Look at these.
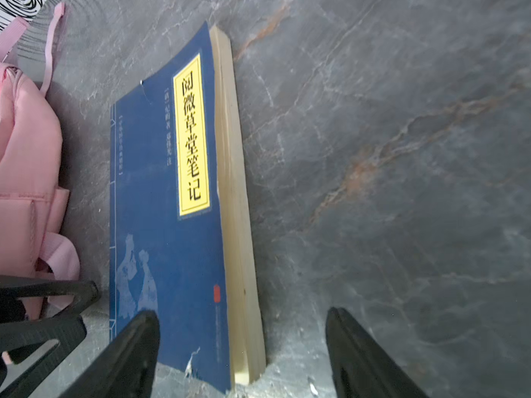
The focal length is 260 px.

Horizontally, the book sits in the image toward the left.
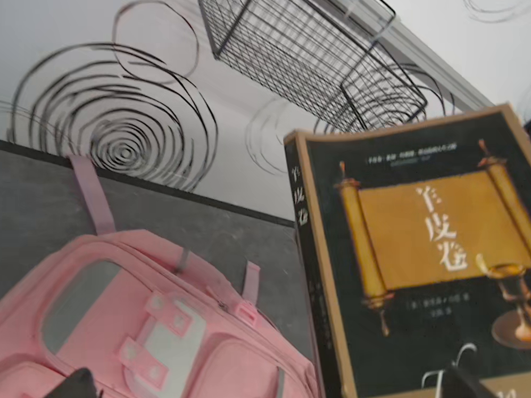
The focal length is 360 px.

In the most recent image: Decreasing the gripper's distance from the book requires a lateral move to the right.
